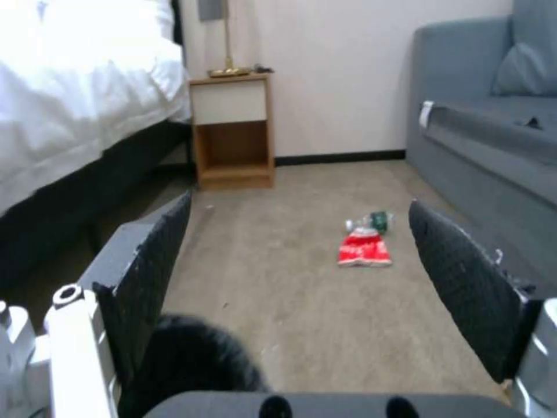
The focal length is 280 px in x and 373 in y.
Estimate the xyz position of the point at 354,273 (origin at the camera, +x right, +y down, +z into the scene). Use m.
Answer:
(0.244, 0.161, 0.909)

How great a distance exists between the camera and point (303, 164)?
1.850m

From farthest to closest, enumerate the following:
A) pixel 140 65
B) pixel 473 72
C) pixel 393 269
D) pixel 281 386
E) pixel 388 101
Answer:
1. pixel 388 101
2. pixel 473 72
3. pixel 140 65
4. pixel 393 269
5. pixel 281 386

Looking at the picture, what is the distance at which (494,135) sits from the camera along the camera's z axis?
36.75 inches

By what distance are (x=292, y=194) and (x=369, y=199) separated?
14.89 inches

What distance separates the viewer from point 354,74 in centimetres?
169.8

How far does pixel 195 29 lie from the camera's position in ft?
5.472

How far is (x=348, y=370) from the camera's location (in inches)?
24.98

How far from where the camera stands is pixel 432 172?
140.0 cm

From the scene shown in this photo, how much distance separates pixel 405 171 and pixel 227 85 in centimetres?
105.6

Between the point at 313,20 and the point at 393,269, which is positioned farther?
the point at 313,20

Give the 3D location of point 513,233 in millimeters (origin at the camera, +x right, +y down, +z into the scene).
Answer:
(729, 62, 869)

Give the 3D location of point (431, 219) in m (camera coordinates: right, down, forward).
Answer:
(0.065, 0.004, 0.120)

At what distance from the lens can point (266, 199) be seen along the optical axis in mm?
1433

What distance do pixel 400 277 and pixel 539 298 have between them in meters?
0.870

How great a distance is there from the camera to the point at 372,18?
1615 millimetres

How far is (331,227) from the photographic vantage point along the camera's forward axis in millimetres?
1162

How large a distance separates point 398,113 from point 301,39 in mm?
682

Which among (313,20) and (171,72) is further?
(313,20)

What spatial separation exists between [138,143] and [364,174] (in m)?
1.178

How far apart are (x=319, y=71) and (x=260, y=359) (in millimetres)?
1390

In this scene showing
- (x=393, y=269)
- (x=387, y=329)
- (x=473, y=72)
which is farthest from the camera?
(x=473, y=72)

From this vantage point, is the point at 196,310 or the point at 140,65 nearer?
the point at 196,310
